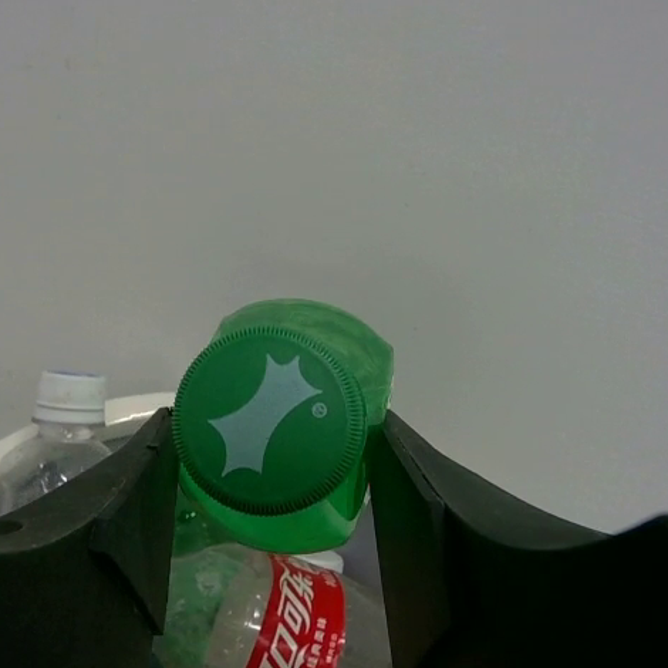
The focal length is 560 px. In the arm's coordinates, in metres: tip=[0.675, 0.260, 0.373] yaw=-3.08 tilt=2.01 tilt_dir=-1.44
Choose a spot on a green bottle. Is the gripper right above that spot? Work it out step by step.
Green bottle: pixel (282, 402)
Spot straight below the gripper: (234, 662)
Offset right in the picture ≈ -0.001 m
Offset up in the picture ≈ -0.017 m (measured in the arm's xy plane; from this camera angle, the point appears above the landing spot)
Picture right, in the arm's axes = (cos(yaw), sin(yaw)) = (cos(-3.08), sin(-3.08)) = (-0.998, -0.062)
Picture up, in the arm's axes = (-sin(yaw), cos(yaw)) = (0.062, -0.998)
Move = offset right × picture right + offset up × picture up = -0.001 × (-0.998, -0.062) + (-0.017) × (0.062, -0.998) = (0.000, 0.017) m
Target = tip + move = (0.675, 0.260) + (0.000, 0.017) = (0.675, 0.277) m
Length of the move = √(0.000² + 0.017²) = 0.017 m
Lined up (within 0.02 m)? 0.017 < 0.02, so yes
